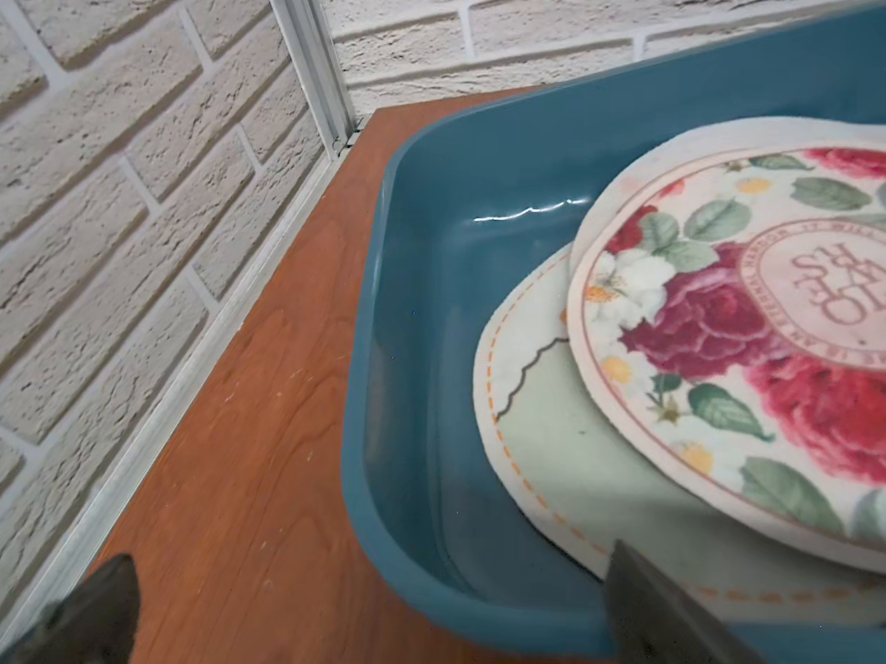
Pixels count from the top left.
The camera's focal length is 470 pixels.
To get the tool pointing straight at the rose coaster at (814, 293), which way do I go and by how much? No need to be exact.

166 millimetres to the right, 8 millimetres up

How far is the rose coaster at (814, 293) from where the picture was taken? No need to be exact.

179 millimetres

